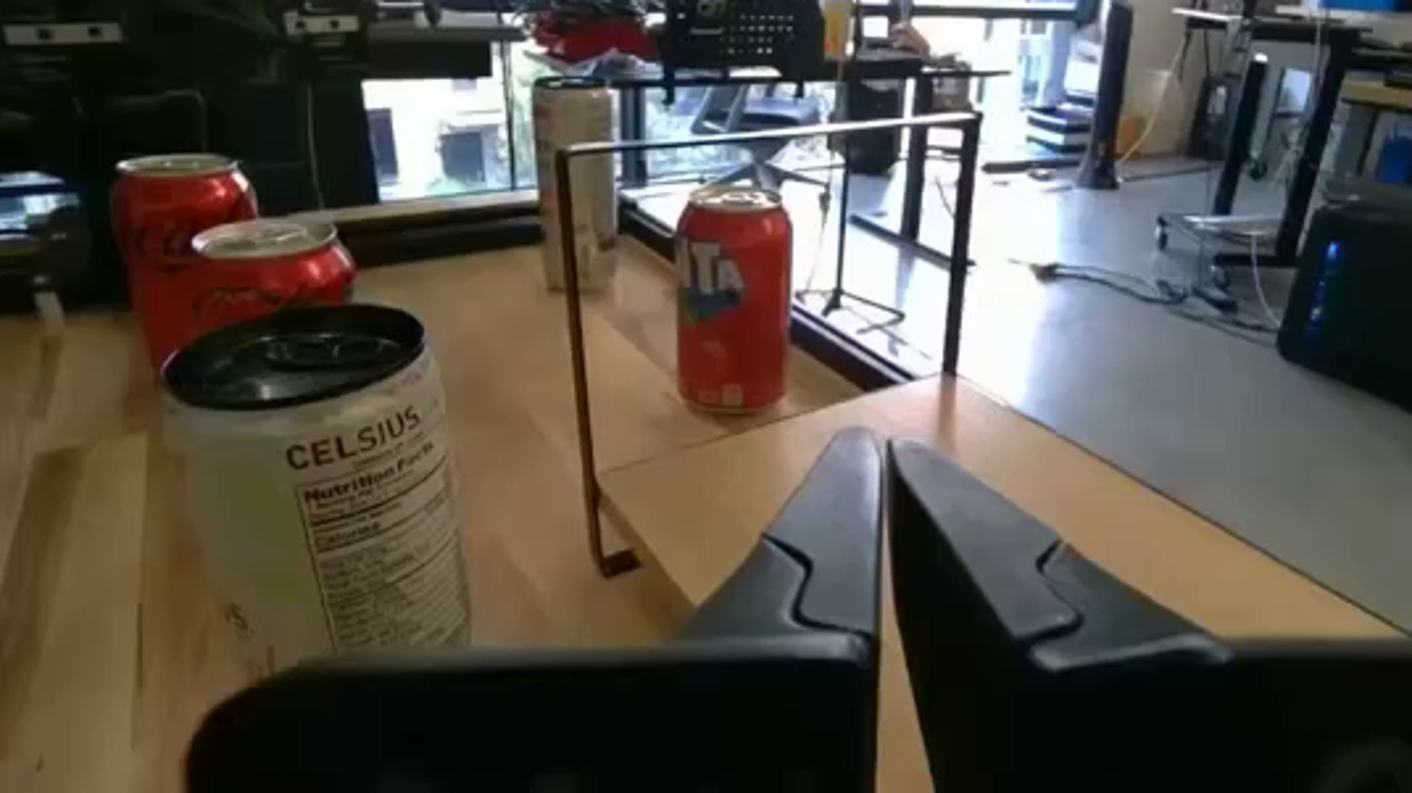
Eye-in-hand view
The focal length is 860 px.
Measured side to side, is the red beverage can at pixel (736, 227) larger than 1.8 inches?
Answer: yep
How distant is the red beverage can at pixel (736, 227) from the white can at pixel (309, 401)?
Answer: 11 inches
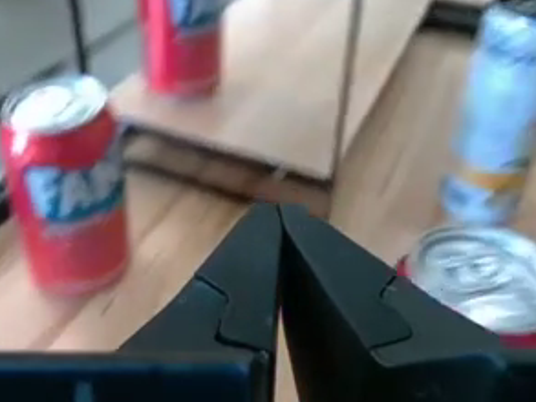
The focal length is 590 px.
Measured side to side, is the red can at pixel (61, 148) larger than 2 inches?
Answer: yep
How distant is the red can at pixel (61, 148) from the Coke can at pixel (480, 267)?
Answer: 8 inches
